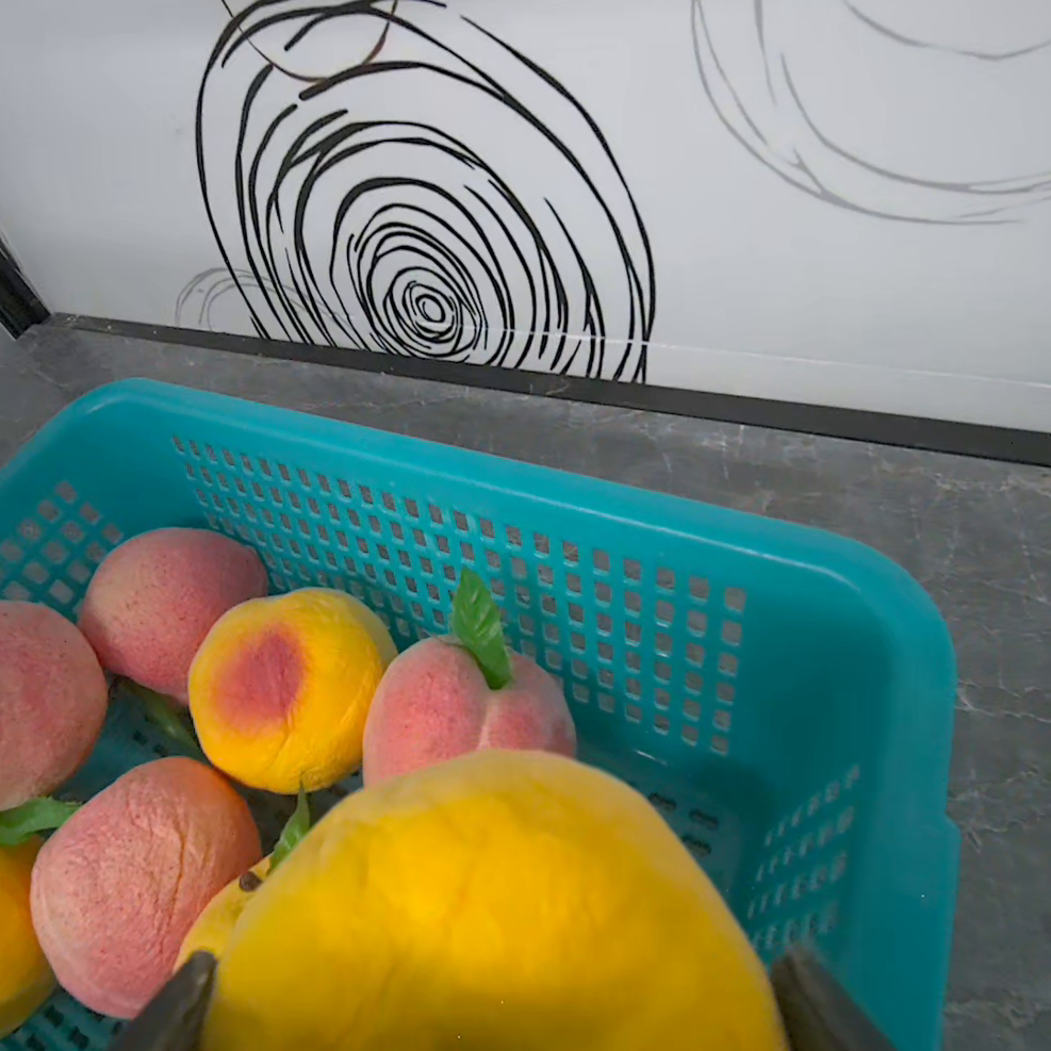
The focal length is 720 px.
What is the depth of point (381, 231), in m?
0.445
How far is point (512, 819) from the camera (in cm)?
8.4
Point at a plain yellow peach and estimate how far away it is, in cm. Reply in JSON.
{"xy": [496, 934], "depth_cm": 7.7}
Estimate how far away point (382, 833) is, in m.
0.085
